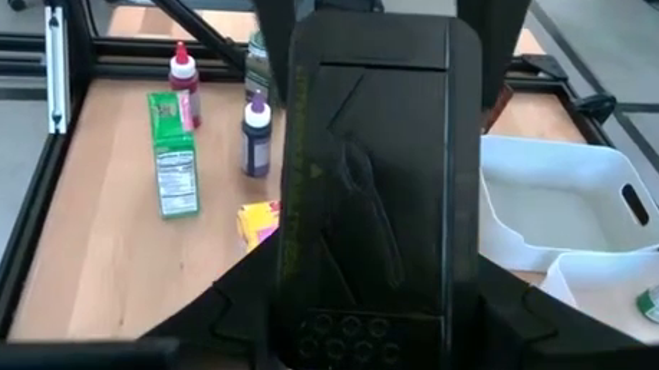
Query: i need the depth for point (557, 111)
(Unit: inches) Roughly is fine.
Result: Point (557, 111) sits about 29 inches away.
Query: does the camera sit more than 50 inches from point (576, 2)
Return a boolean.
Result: True
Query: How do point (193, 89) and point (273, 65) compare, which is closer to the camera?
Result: Point (273, 65) is the nearer one.
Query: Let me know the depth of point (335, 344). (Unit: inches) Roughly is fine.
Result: It's 3 inches away.
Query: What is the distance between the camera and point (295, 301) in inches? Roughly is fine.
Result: Depth: 3 inches.
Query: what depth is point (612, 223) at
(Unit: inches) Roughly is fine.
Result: Its depth is about 22 inches.
